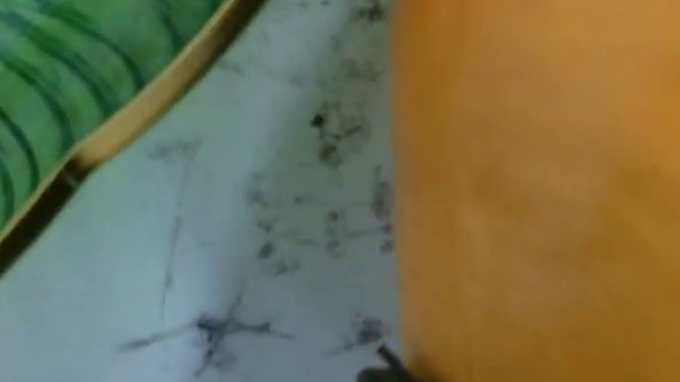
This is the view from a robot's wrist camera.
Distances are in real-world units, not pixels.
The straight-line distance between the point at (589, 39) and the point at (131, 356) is 8.1cm.
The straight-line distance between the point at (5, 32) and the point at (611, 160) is 7.9cm.
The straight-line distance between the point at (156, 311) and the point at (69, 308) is 1.3cm.
